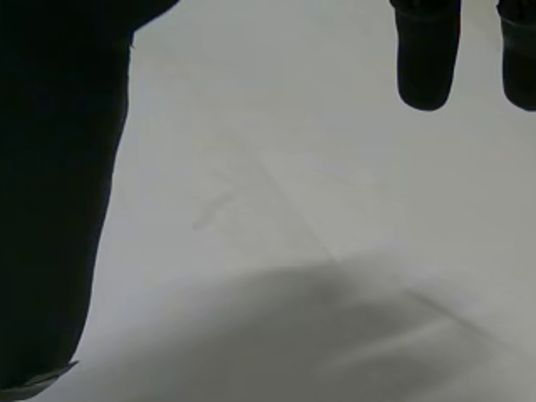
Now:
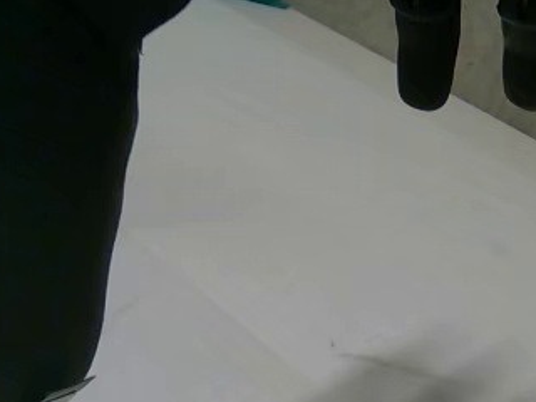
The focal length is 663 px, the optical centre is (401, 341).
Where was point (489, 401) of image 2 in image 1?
[522, 368]
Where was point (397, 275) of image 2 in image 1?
[459, 224]
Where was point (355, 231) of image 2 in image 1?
[427, 170]
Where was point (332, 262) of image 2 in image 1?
[403, 197]
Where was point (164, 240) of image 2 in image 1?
[258, 140]
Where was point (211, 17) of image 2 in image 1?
out of view
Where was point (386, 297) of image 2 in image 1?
[446, 244]
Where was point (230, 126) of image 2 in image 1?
[323, 25]
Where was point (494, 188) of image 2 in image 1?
out of view
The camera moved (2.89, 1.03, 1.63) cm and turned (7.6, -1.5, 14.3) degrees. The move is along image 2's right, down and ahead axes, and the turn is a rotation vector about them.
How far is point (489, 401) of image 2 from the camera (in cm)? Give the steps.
Match in image 1: (522, 368)
Lens distortion: small
Without the rotation = (522, 368) rotated by (-7.6, 1.5, -14.3) degrees = (555, 423)
Disparity in x = 555 - 489 = 66 px
Pixels from centre = 555 - 401 = 154 px
Depth = (focal length × move right - pixels from centre × move ahead) / disparity = (663 × 2.89 - 154 × 1.63) / 66 = (1916.07 - 251.02) / 66 = 1665.05 / 66 = 25.2 cm
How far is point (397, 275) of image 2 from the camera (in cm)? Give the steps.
Match in image 1: (459, 224)
Lens distortion: small
Without the rotation = (459, 224) rotated by (-7.6, 1.5, -14.3) degrees = (456, 299)
Disparity in x = 456 - 397 = 59 px
Pixels from centre = 456 - 401 = 55 px
Depth = (focal length × move right - pixels from centre × move ahead) / disparity = (663 × 2.89 - 55 × 1.63) / 59 = (1916.07 - 89.65) / 59 = 1826.42 / 59 = 31.0 cm
